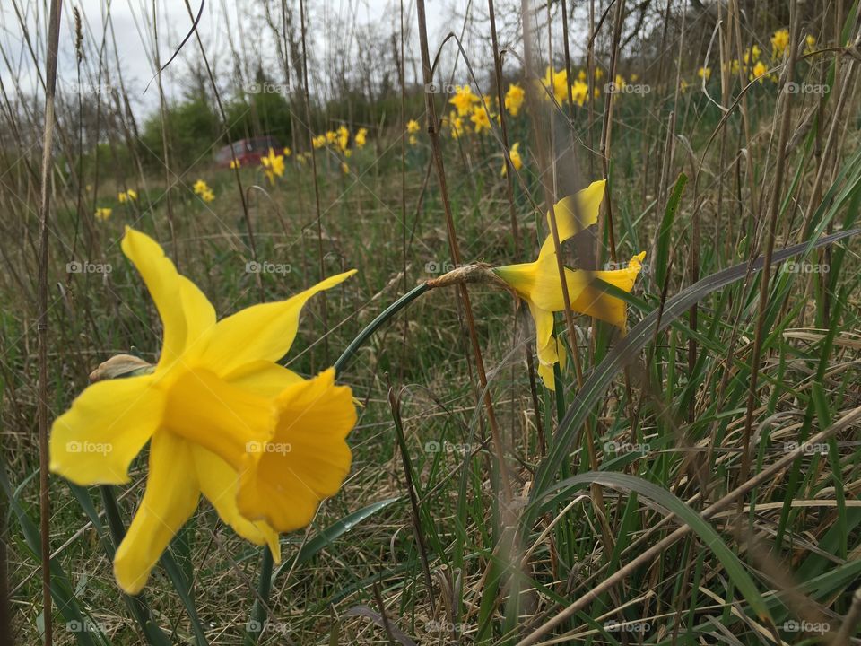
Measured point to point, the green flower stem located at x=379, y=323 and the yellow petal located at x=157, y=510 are 0.081 metres apart.
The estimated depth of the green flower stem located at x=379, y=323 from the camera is 0.265 metres.
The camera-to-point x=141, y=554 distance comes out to 0.233 metres.
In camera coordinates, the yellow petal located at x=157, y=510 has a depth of 0.238 metres.
